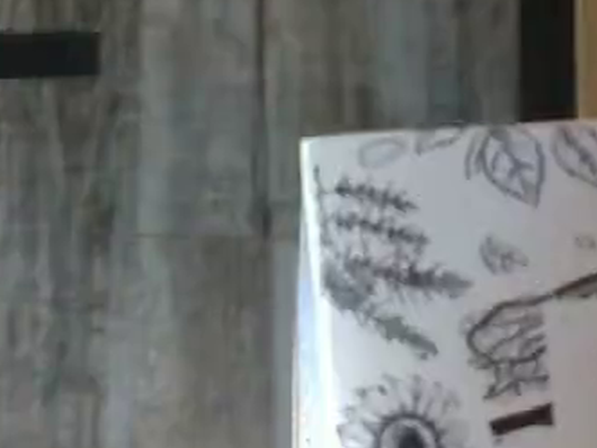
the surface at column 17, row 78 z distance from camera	42.2 centimeters.
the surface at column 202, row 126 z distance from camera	42.4 centimeters.
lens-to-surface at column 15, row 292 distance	41.3 centimeters.
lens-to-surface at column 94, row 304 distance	41.4 centimeters.
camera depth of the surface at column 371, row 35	43.3 centimeters.
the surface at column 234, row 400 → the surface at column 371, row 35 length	15.4 centimeters.
